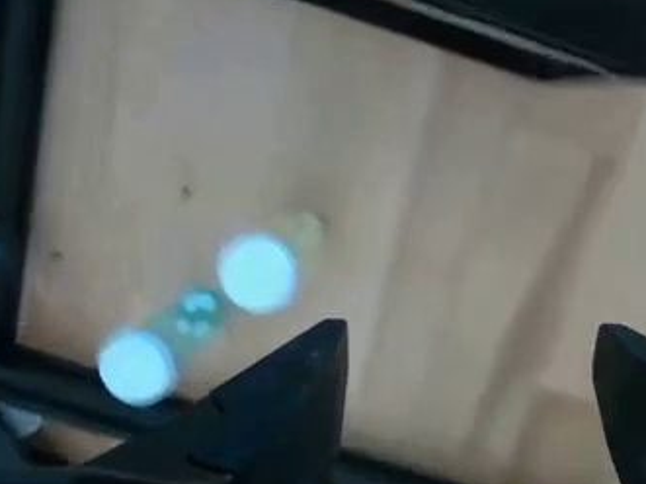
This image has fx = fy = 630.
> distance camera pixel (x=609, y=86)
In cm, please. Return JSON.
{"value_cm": 23.3}
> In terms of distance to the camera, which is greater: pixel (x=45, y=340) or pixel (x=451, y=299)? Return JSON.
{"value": "pixel (x=45, y=340)"}
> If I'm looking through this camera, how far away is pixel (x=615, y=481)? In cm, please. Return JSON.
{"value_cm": 28.0}
